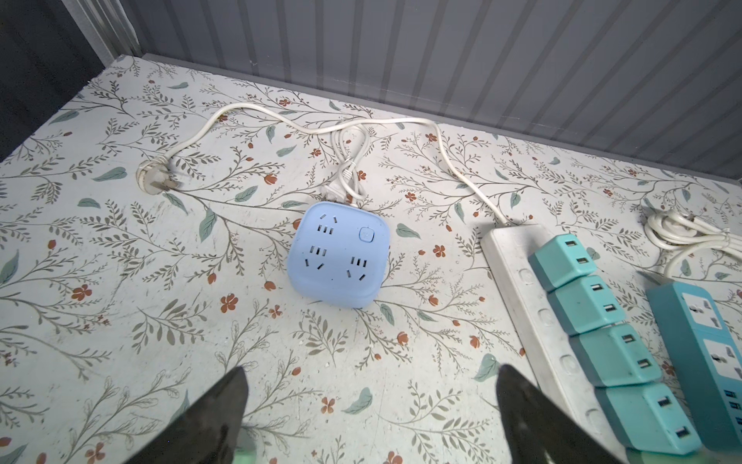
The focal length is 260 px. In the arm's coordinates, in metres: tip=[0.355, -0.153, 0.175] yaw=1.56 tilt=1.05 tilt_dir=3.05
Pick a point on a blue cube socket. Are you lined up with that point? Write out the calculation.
Blue cube socket: at (339, 253)
Spot straight below the gripper: (340, 402)
Gap right in the picture ≈ -0.010 m
Gap up in the picture ≈ 0.119 m
Picture right, in the arm's axes = (cos(yaw), sin(yaw)) = (cos(1.56), sin(1.56)) = (0.011, 1.000)
Picture up, in the arm's axes = (-sin(yaw), cos(yaw)) = (-1.000, 0.011)
Move = gap right × picture right + gap up × picture up = -0.010 × (0.011, 1.000) + 0.119 × (-1.000, 0.011) = (-0.119, -0.009) m
New position = tip + move = (0.355, -0.153) + (-0.119, -0.009) = (0.236, -0.162) m
Length of the move = √((-0.119)² + (-0.009)²) = 0.119 m
Lined up (within 0.02 m)? 0.119 ≥ 0.02, so no
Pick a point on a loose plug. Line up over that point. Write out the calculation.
Loose plug: at (155, 179)
Spot straight below the gripper: (340, 402)
Gap right in the picture ≈ -0.214 m
Gap up in the picture ≈ 0.192 m
Picture right, in the arm's axes = (cos(yaw), sin(yaw)) = (cos(1.56), sin(1.56)) = (0.011, 1.000)
Picture up, in the arm's axes = (-sin(yaw), cos(yaw)) = (-1.000, 0.011)
Move = gap right × picture right + gap up × picture up = -0.214 × (0.011, 1.000) + 0.192 × (-1.000, 0.011) = (-0.194, -0.212) m
New position = tip + move = (0.355, -0.153) + (-0.194, -0.212) = (0.161, -0.365) m
Length of the move = √((-0.194)² + (-0.212)²) = 0.287 m
Already lined up (within 0.02 m)? 0.287 ≥ 0.02, so no
